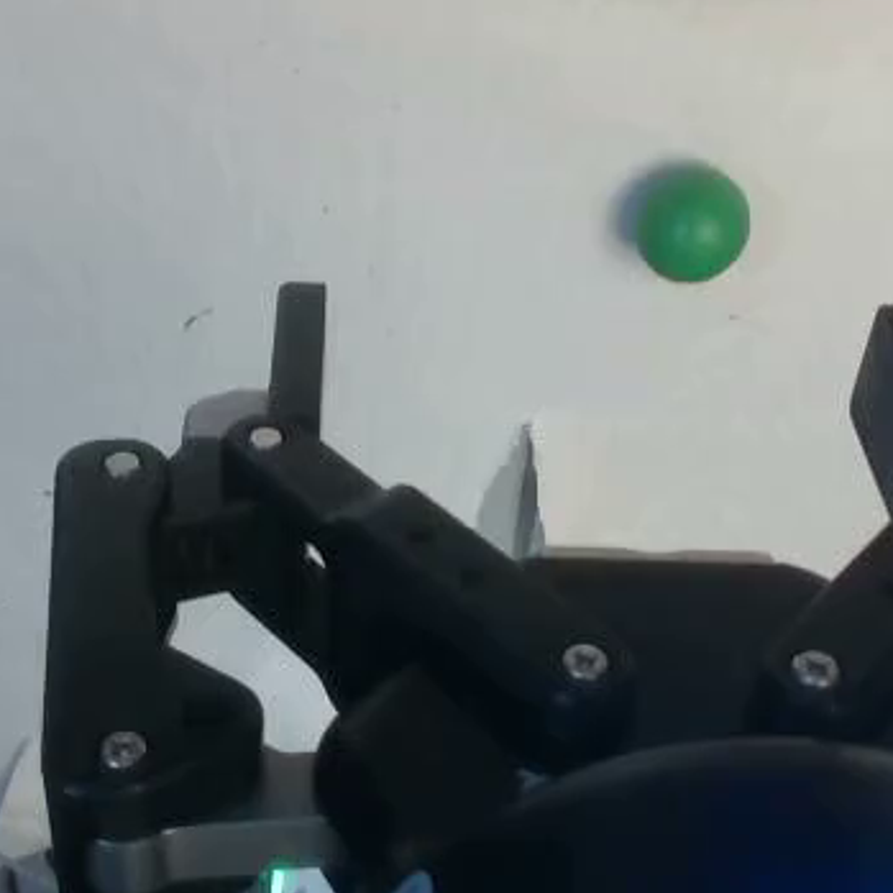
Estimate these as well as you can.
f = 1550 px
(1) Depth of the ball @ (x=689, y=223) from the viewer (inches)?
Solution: 22.7 inches
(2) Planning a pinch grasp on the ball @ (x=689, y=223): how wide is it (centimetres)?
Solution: 4.1 centimetres
